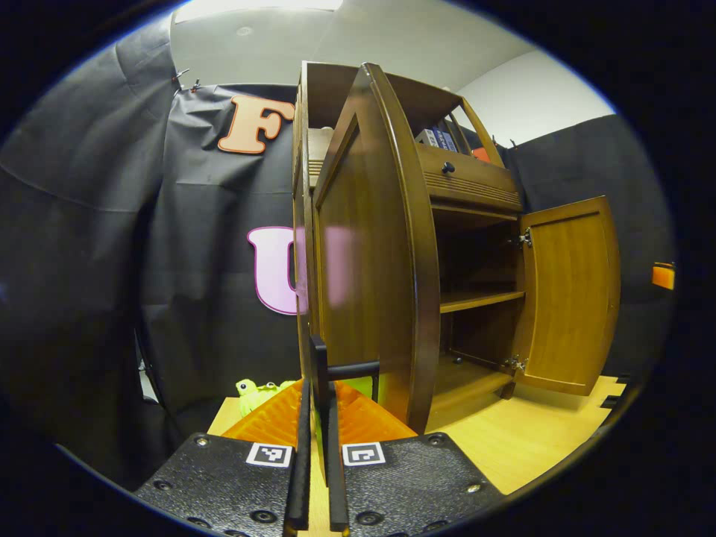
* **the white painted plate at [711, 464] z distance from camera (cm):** white painted plate not found
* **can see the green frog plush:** yes
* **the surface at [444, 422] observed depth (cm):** 46.3
